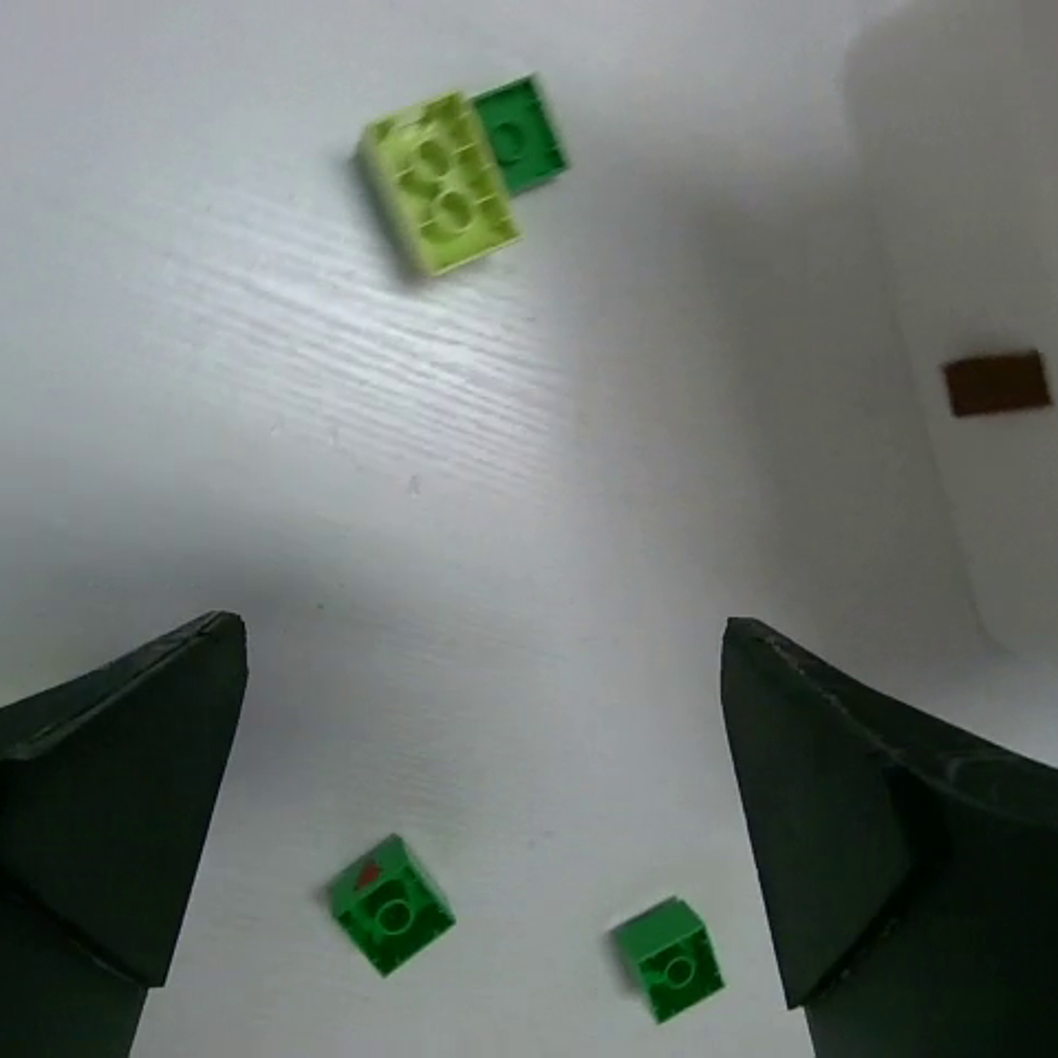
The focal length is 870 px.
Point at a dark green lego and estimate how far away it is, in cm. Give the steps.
Location: (391, 909)
Edge pixels: (357, 863), (422, 949)
Size in pixels = √((422 - 357)² + (949 - 863)²) = 108 px
True size ≈ 3.8 cm
Depth = focal length × true size / size in pixels = 870 × 3.8 / 108 = 30.6 cm
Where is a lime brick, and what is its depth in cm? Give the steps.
Location: (435, 177)
Edge pixels: (409, 109), (470, 261)
Size in pixels = √((470 - 409)² + (261 - 109)²) = 164 px
True size ≈ 4.8 cm
Depth = focal length × true size / size in pixels = 870 × 4.8 / 164 = 25.5 cm
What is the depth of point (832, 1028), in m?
0.099
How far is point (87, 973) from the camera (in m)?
0.097
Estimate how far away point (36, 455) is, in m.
0.269
